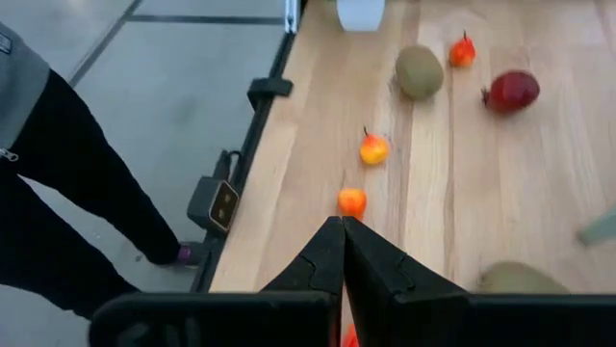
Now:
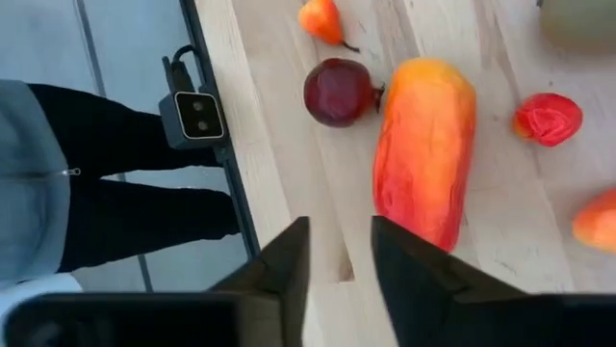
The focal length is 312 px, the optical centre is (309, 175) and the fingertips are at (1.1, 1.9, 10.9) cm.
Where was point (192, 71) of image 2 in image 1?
[231, 170]
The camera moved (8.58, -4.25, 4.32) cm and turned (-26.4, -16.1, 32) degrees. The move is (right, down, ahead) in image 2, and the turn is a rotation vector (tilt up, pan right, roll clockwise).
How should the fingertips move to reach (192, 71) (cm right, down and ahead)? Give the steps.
In image 1: (231, 170)
Lens distortion: small
Corrected for the turn = (231, 170) rotated by (26.4, 16.1, -32) degrees = (282, 46)
Parallax in x = 282 − 192 = 90 px
Pixels from centre = 282 − 309 = -27 px
Depth = (focal length × move right − pixels from centre × move ahead) ÷ parallax = (312 × 8.58 − (-27) × 4.32) ÷ 90 = (2676.96 − (-116.64)) ÷ 90 = 2793.6 ÷ 90 = 31.0 cm
Right of the camera = (x − centre x) × depth ÷ focal length = (192 − 309) × 31.0 ÷ 312 = -11.6 cm
Down from the camera = (y − centre y) × depth ÷ focal length = (71 − 175) × 31.0 ÷ 312 = -10.3 cm
From the fingertips = (right, down, depth) − fingertips = (-11.6, -10.3, 31.0) − (1.1, 1.9, 10.9) = (-12.7, -12.2, 20.1) cm
Is that point where the fingertips would close? no
